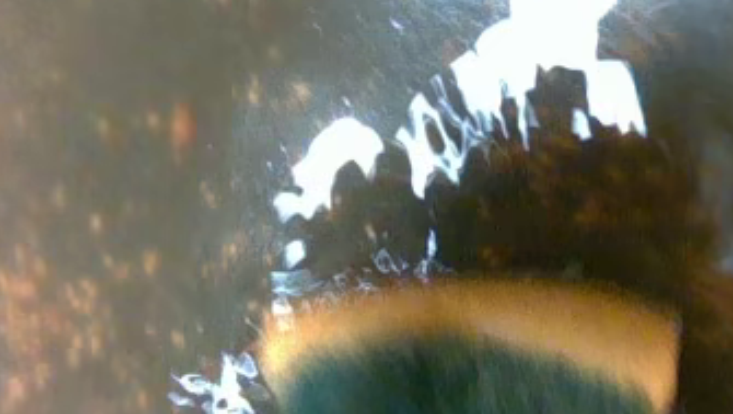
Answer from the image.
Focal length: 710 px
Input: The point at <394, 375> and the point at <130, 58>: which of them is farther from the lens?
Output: The point at <130, 58>
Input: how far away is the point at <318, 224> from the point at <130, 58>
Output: 3.7 centimetres
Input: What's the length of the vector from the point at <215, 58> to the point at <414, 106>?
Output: 3.0 centimetres
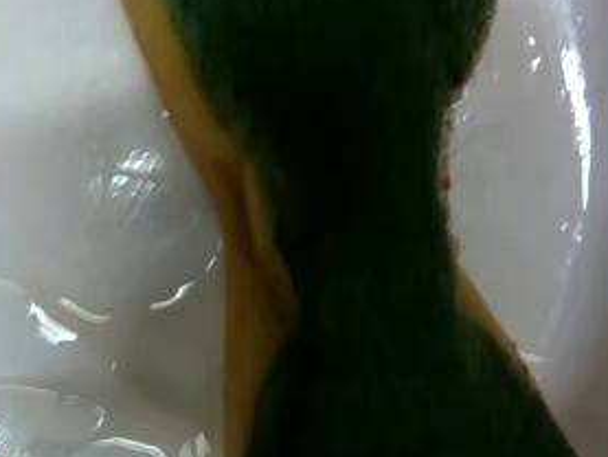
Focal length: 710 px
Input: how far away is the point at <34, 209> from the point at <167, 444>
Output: 4.9 centimetres
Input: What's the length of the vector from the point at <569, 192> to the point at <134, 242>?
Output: 7.4 centimetres
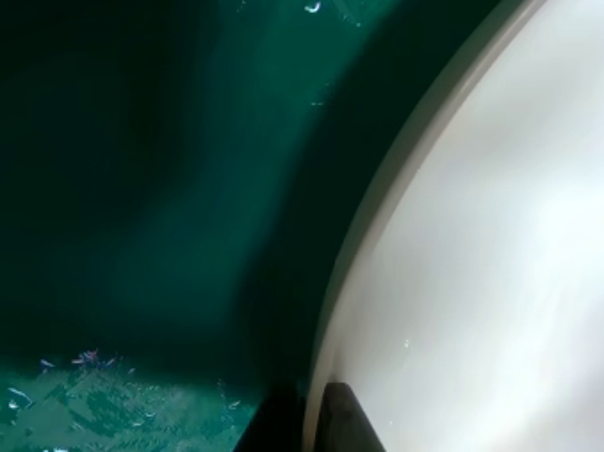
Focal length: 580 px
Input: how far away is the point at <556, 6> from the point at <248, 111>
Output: 4.6 centimetres
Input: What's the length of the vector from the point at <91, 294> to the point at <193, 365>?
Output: 2.0 centimetres
